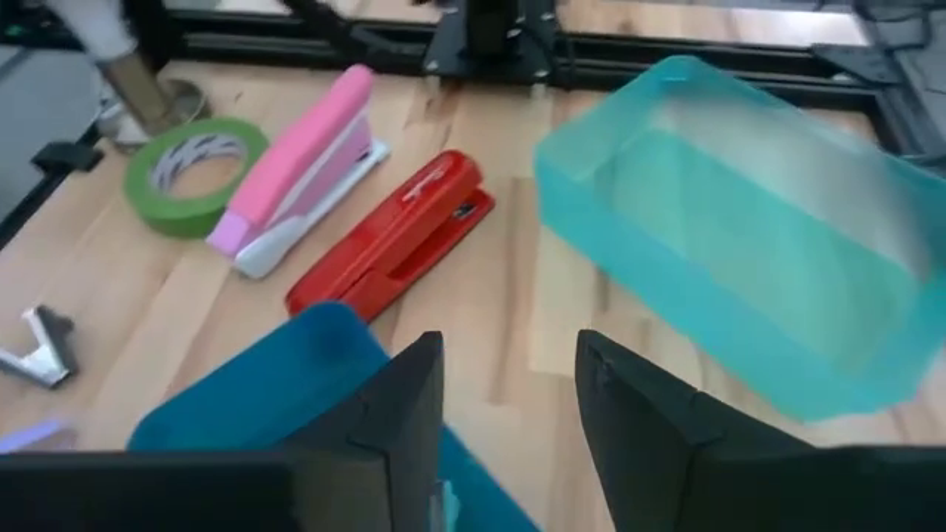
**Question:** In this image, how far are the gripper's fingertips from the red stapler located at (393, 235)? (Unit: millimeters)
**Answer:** 218mm

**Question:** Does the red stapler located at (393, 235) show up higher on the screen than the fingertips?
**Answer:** yes

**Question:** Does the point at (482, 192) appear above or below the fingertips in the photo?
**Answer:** above

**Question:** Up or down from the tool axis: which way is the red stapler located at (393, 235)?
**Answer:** down

